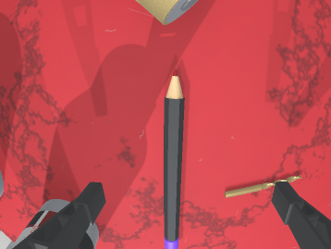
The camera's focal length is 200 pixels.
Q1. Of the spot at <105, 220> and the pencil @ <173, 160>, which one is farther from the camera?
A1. The spot at <105, 220>.

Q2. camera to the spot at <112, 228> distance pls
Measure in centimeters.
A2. 13.9 cm.

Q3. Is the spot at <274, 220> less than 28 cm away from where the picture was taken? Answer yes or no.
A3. Yes.

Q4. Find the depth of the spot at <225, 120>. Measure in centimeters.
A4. 11.2 cm.

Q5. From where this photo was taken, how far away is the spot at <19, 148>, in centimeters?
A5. 12.5 cm.

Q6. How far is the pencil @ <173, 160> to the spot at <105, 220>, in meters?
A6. 0.078 m.

